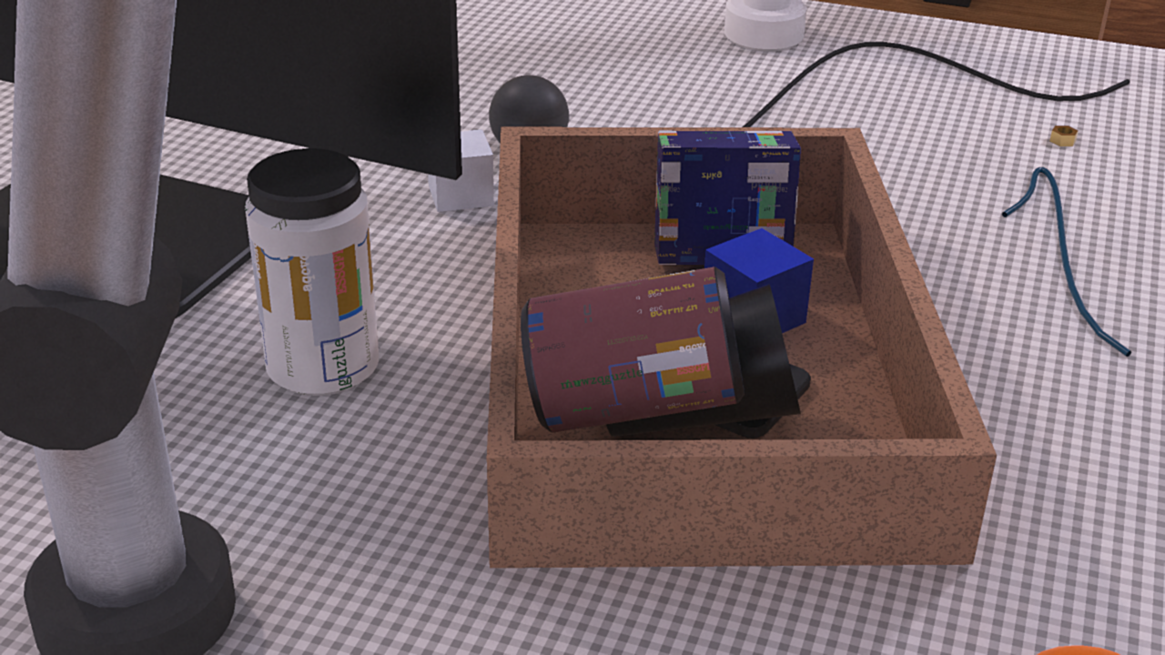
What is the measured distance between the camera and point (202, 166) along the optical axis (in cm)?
116.2

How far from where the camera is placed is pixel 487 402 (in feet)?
2.973

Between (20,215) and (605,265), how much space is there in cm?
50.6

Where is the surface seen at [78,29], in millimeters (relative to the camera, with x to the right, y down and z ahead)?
(-186, -110, 543)

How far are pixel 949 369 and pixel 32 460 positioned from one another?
52.6cm

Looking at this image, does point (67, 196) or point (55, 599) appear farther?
point (55, 599)

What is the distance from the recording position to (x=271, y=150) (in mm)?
1186

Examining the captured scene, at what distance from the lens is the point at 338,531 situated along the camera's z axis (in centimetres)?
80.5

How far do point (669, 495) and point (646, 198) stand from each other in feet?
1.205

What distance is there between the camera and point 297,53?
906 mm

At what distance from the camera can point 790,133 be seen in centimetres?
102.6

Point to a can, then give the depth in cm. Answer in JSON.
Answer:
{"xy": [631, 350], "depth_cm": 75.7}

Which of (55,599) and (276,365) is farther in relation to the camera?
(276,365)

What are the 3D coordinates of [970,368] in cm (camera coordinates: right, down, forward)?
(25.0, 2.7, 94.4)

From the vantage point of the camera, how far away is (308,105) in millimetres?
924

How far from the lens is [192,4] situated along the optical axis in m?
0.919

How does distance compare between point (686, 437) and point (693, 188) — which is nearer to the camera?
point (686, 437)

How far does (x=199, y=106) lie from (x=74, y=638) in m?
0.395
